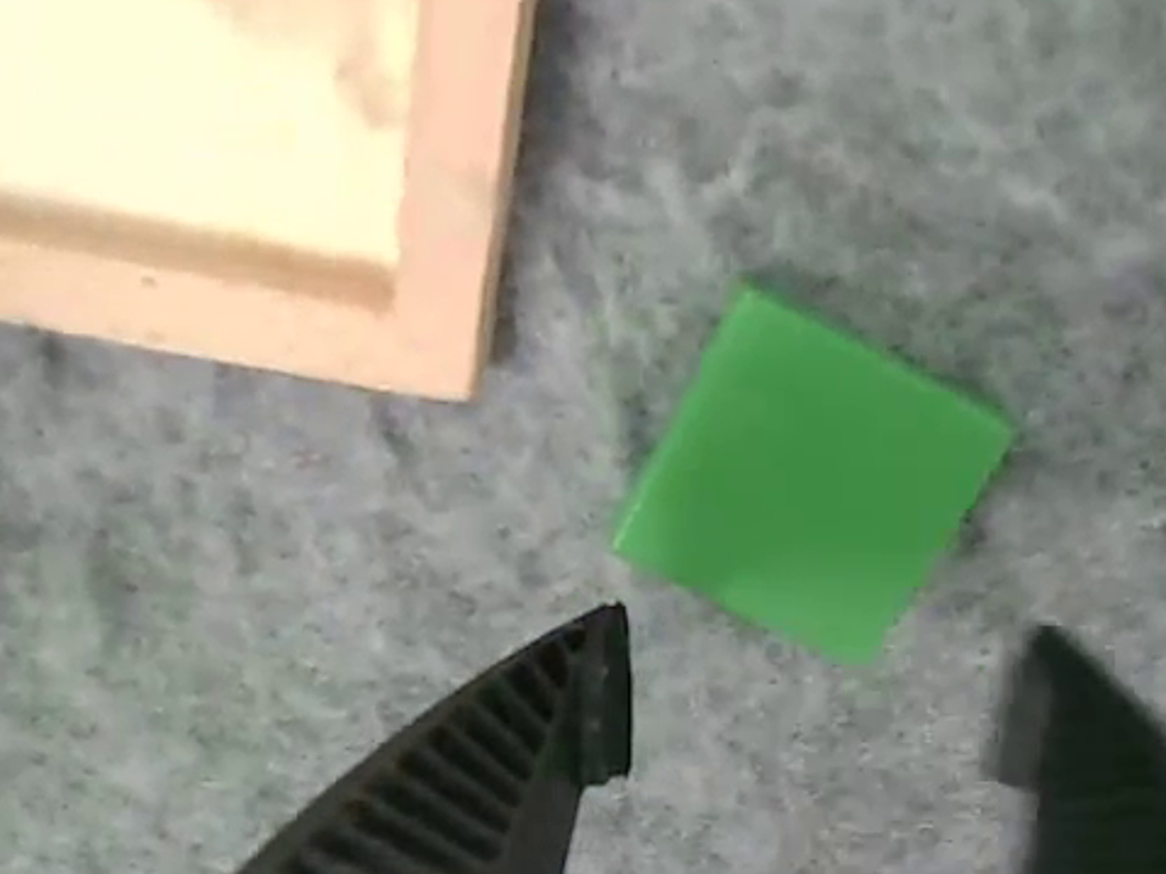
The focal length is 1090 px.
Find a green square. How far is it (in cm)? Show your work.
Location: (802, 492)
Opposite edges: (742, 617), (880, 354)
Size in pixels = sqrt((880 - 742)^2 + (617 - 354)^2) = 297 px
Physical size: about 3.6 cm
Distance = focal length * physical size / size in pixels = 1090 * 3.6 / 297 = 13.2 cm
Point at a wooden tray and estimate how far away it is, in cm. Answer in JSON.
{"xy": [251, 166], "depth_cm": 12.0}
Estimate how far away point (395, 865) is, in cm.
8.7
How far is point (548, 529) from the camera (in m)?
0.14
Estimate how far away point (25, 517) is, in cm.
14.0
